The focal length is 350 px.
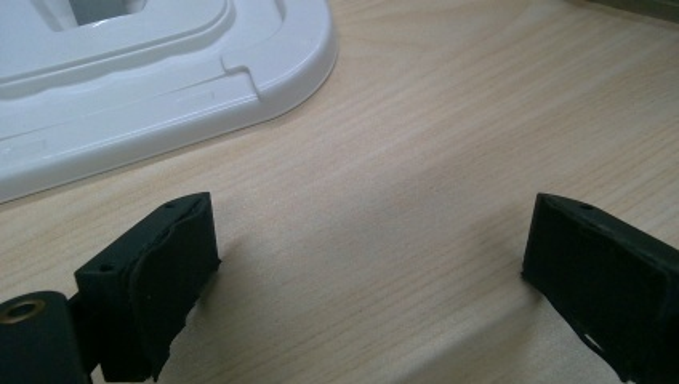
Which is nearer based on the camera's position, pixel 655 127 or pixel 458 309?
pixel 458 309

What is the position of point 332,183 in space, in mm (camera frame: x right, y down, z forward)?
(-2, -3, 112)

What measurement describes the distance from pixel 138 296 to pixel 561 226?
0.086 metres

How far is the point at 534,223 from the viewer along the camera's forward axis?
8.3cm

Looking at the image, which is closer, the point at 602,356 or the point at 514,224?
the point at 602,356

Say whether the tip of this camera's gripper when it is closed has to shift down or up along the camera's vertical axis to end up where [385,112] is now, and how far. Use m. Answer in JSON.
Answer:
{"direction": "up", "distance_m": 0.035}

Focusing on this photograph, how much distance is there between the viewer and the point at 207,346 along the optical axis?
0.294 feet

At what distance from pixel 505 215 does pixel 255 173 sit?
8.0 cm

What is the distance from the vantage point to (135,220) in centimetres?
10.6

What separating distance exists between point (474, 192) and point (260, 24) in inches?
4.03

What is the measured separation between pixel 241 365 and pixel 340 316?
2.8 centimetres

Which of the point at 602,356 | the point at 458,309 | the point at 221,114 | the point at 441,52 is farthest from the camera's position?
the point at 441,52

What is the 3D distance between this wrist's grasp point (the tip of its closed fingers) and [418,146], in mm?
28

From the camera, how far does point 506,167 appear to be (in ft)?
0.374

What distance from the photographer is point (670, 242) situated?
10.2cm

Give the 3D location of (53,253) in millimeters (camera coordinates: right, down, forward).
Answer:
(-84, 19, 102)

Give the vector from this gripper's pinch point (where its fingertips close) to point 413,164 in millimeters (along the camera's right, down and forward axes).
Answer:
(14, -16, 2)

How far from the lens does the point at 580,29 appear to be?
144 mm

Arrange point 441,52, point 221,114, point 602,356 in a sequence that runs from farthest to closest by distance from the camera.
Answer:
1. point 441,52
2. point 221,114
3. point 602,356

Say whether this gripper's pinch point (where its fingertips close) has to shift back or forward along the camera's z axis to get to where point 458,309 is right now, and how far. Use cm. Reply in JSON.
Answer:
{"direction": "back", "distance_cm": 1.9}

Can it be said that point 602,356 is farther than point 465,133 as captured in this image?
No

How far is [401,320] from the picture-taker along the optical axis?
0.303ft

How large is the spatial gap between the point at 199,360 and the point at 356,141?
0.261 ft

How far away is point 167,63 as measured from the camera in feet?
0.416

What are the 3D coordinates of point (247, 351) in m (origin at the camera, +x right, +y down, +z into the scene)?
(-0.023, 0.041, 0.089)

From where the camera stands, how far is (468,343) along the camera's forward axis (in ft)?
0.294

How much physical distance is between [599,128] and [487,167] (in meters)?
0.046
